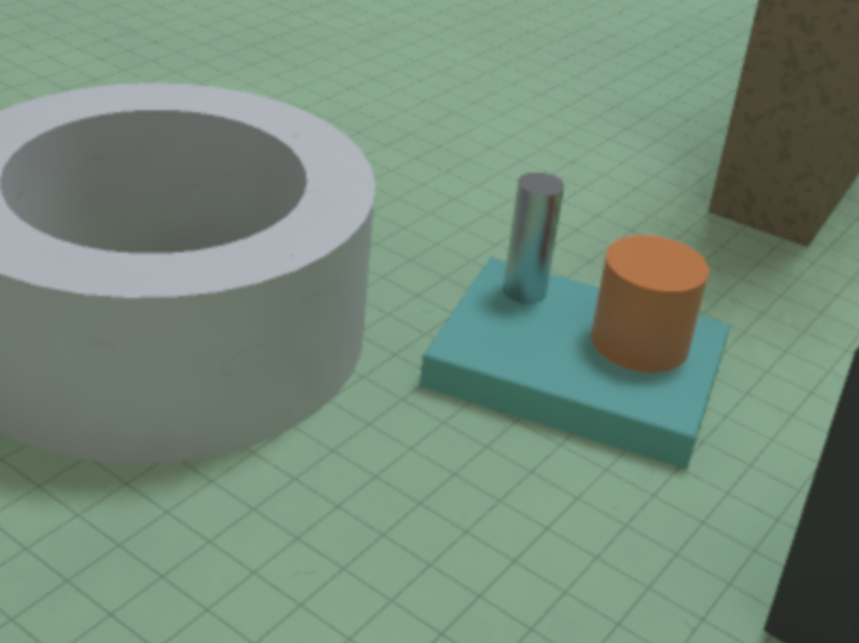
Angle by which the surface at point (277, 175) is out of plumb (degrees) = 0
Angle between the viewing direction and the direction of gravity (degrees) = 55
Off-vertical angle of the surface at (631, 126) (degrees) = 90
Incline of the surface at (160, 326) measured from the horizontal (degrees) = 90
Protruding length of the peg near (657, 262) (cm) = 2.6
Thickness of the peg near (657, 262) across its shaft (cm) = 2.8
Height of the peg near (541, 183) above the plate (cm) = 3.6
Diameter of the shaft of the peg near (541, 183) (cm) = 1.3
